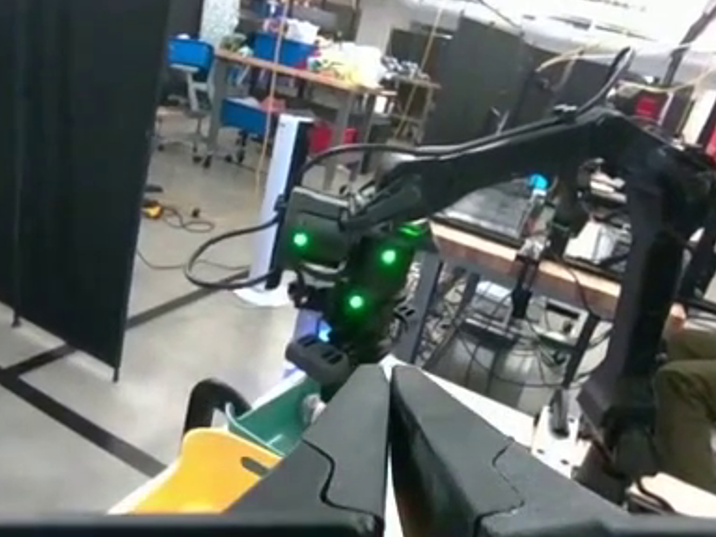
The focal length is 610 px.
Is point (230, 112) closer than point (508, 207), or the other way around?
point (508, 207)

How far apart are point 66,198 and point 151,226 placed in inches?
67.59

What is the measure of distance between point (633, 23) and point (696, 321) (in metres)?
3.60

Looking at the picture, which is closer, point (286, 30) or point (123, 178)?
point (123, 178)

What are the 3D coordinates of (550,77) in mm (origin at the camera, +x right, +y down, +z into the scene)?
(1067, -1056, 3414)

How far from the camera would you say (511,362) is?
9.116 ft

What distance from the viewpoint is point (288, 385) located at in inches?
28.47

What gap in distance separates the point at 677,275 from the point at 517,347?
2.31m

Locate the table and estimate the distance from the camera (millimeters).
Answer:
[690, 495], 746 millimeters

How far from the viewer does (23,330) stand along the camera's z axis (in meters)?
2.34

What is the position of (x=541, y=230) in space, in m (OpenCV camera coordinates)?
(0.575, -0.119, 1.922)

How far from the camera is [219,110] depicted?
5313 millimetres

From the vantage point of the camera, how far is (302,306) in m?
0.61

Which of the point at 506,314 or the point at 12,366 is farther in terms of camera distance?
the point at 506,314

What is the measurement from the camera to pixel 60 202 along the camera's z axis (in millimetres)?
2112

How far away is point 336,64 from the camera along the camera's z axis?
16.159ft

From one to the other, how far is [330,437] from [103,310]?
2289 mm

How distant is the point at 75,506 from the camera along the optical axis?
5.199 ft
